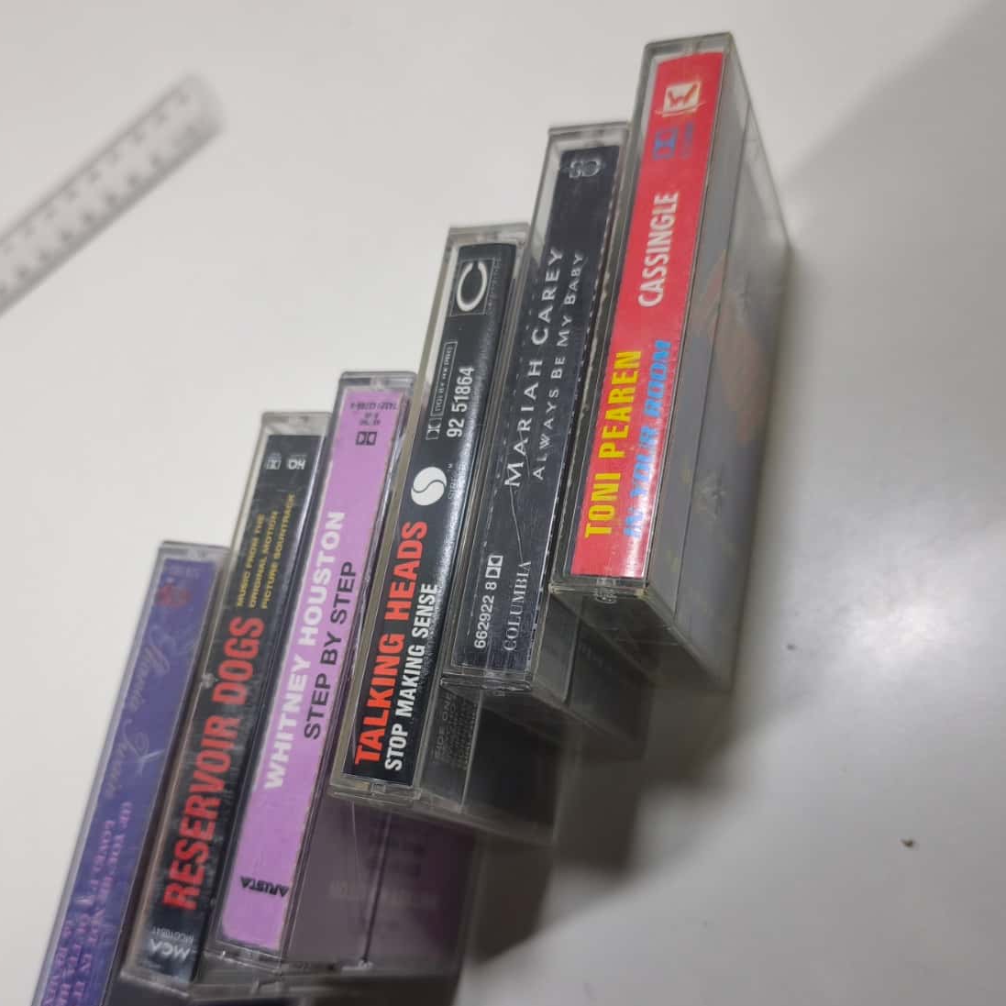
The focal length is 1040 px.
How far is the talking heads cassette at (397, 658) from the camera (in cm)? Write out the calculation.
Endpoints: (524, 225), (404, 814)
Real size ≈ 12.5 cm
Size in pixels = √((524 - 404)² + (814 - 225)²) = 601 px
Distance from the camera = focal length · real size / size in pixels = 1040 · 12.5 / 601 = 21.6 cm
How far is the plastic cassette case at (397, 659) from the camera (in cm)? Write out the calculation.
Endpoints: (521, 224), (400, 811)
Real size ≈ 12.5 cm
Size in pixels = √((521 - 400)² + (811 - 224)²) = 599 px
Distance from the camera = focal length · real size / size in pixels = 1040 · 12.5 / 599 = 21.7 cm
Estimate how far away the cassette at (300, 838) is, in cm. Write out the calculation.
Endpoints: (412, 375), (272, 976)
Real size ≈ 12.8 cm
Size in pixels = √((412 - 272)² + (976 - 375)²) = 617 px
Distance from the camera = focal length · real size / size in pixels = 1040 · 12.8 / 617 = 21.6 cm
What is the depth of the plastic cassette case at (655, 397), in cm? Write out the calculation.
Endpoints: (725, 32), (639, 652)
Real size ≈ 12.8 cm
Size in pixels = √((725 - 639)² + (652 - 32)²) = 626 px
Distance from the camera = focal length · real size / size in pixels = 1040 · 12.8 / 626 = 21.3 cm
